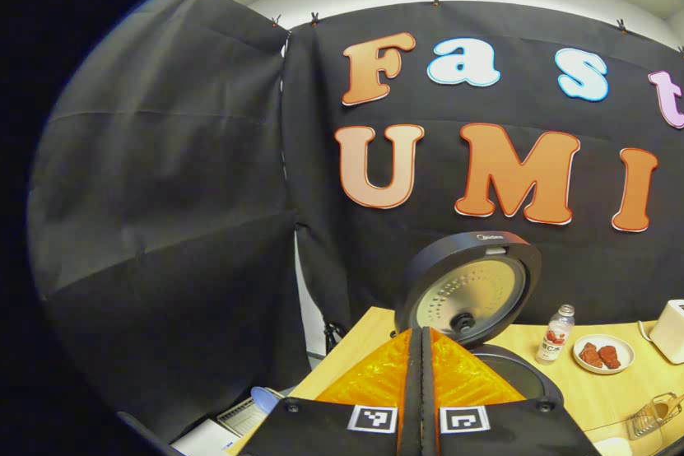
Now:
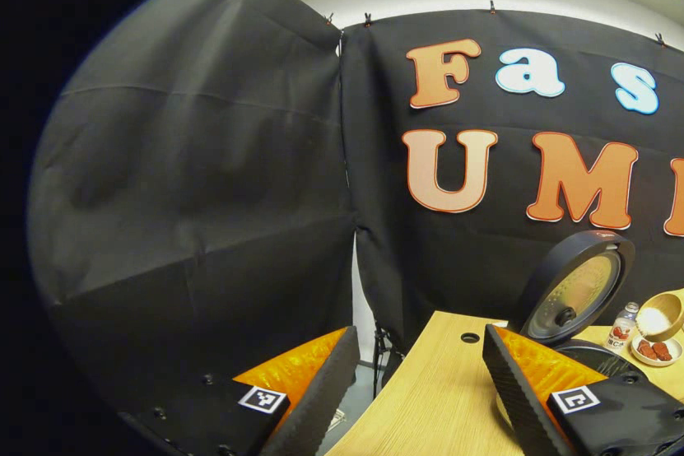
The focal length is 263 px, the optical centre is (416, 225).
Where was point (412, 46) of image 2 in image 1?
[350, 43]
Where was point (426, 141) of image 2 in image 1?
[356, 137]
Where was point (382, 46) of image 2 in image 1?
[324, 44]
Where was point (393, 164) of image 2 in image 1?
[330, 161]
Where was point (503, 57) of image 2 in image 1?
[437, 48]
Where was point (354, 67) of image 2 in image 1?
[297, 66]
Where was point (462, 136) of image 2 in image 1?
[389, 131]
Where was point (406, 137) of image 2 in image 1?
[338, 135]
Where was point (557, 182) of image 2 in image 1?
[487, 175]
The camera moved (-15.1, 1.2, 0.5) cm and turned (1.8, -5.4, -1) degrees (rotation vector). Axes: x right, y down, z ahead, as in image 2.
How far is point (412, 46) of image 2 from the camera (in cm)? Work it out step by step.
Match in image 1: (350, 43)
Lens distortion: too large to triangulate
Estimated depth ≈ 78.1 cm
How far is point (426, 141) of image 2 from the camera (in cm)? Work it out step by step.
Match in image 1: (356, 137)
Lens distortion: too large to triangulate
Estimated depth ≈ 85.8 cm
